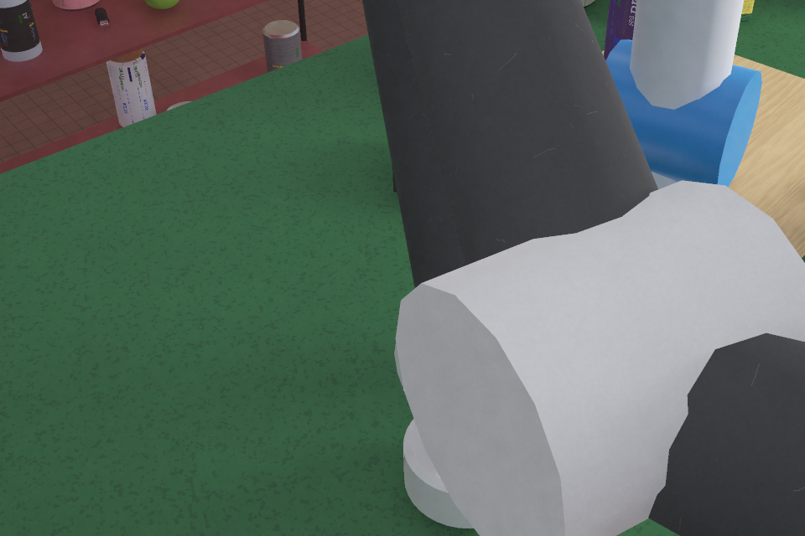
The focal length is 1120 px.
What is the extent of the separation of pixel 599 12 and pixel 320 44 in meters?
1.850

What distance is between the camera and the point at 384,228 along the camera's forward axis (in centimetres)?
79.6

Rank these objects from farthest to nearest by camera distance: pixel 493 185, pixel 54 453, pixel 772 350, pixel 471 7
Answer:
pixel 54 453 → pixel 471 7 → pixel 493 185 → pixel 772 350

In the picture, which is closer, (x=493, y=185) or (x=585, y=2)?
(x=493, y=185)

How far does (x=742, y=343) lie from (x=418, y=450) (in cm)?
42.0

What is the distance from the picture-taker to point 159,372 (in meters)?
0.689

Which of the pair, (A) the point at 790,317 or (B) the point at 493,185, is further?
(B) the point at 493,185

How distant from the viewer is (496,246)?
20.3cm

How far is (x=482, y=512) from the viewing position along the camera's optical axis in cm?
20.0

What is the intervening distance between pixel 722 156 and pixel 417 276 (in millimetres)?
162

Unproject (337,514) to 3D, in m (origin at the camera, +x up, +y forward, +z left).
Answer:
(-0.133, 0.603, 0.035)

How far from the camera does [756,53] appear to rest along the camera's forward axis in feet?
3.208

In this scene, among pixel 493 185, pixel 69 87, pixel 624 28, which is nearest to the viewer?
pixel 493 185

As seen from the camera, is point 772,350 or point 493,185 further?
point 493,185

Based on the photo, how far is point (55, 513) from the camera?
0.607 meters

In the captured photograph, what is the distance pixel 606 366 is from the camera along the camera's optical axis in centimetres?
17.2

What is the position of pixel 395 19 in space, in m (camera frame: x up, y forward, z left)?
(0.104, 0.469, 0.003)

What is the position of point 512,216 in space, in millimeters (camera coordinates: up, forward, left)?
(9, 202, -20)

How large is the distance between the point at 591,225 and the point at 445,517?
1.363 ft

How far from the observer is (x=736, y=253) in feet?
0.614

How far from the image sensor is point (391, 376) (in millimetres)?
682

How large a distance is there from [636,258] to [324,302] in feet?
1.834

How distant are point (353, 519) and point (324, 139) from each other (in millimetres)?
373
